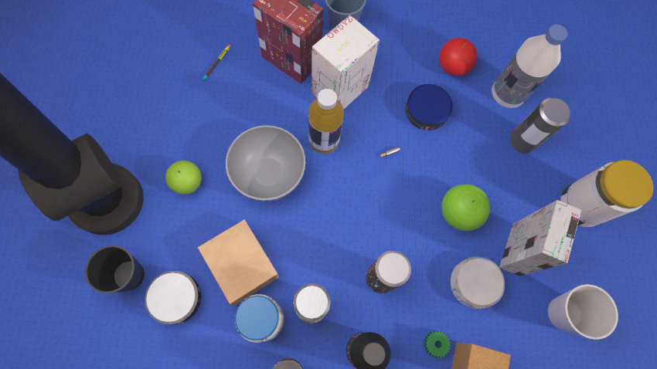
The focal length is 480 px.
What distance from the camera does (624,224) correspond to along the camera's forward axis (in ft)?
2.891

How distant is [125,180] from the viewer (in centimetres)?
83.3

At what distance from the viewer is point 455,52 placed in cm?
90.2

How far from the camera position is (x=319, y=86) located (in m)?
0.880

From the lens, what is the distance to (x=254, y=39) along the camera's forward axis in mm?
967

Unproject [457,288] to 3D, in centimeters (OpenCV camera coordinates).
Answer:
(21.6, 17.3, 80.2)

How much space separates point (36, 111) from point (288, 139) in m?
0.395

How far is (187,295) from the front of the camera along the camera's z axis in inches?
30.69

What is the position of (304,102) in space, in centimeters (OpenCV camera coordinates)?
(-4.7, -16.0, 93.0)

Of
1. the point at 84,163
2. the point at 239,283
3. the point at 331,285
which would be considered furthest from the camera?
the point at 331,285

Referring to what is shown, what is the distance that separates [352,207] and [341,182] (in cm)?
5.1

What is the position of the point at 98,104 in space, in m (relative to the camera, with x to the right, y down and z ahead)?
(-0.437, -0.152, 0.911)

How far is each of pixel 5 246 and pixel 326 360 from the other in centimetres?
58.3

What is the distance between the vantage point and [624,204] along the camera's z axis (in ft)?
2.448

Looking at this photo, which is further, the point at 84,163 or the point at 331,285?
the point at 331,285

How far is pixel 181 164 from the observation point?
0.827 metres

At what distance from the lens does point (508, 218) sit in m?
0.876

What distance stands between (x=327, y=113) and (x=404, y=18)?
1.199 ft

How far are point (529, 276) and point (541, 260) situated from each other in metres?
0.135

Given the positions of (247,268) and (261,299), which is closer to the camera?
(261,299)

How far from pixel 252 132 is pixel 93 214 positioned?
298mm

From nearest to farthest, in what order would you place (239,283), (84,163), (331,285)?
(84,163)
(239,283)
(331,285)
